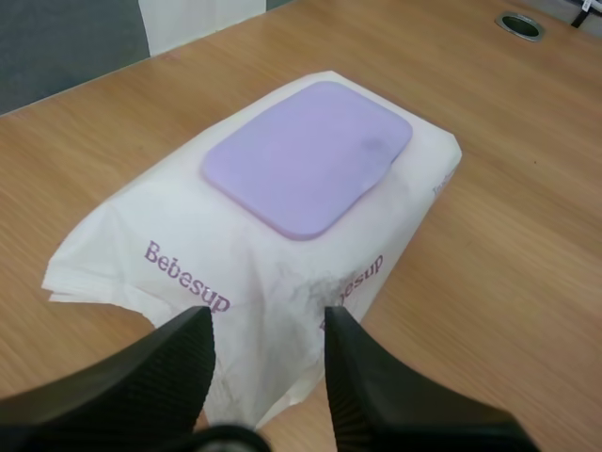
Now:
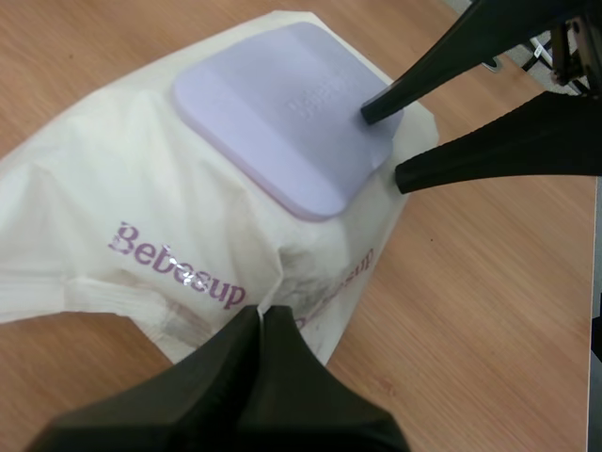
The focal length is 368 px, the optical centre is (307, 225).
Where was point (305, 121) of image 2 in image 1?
[317, 180]
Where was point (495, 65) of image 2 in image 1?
[536, 32]
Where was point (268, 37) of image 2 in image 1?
[281, 109]
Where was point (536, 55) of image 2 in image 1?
[585, 8]
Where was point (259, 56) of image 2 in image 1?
[274, 132]
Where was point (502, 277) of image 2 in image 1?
[555, 266]
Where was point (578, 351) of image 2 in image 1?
out of view
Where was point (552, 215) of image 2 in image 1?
out of view
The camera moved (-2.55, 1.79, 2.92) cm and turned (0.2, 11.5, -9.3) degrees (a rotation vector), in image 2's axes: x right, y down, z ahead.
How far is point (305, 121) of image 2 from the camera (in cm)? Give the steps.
Same point in image 1: (317, 180)
Lens distortion: small
With the camera's turn undone = (317, 180) rotated by (-0.2, -11.5, 9.3) degrees = (250, 177)
Parallax in y = 177 - 121 = 56 px
Pixels from centre = 177 - 225 = -48 px
Depth = (focal length * move down - pixels from centre * move ahead) / parallax = (368 * 1.79 - (-48) * 2.92) / 56 = (658.72 - (-140.16)) / 56 = 798.88 / 56 = 14.3 cm
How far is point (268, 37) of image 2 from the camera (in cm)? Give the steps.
Same point in image 1: (281, 109)
Lens distortion: small
With the camera's turn undone = (281, 109) rotated by (-0.2, -11.5, 9.3) degrees = (225, 98)
Parallax in y = 98 - 37 = 61 px
Pixels from centre = 98 - 225 = -127 px
Depth = (focal length * move down - pixels from centre * move ahead) / parallax = (368 * 1.79 - (-127) * 2.92) / 61 = (658.72 - (-370.84)) / 61 = 1029.56 / 61 = 16.9 cm
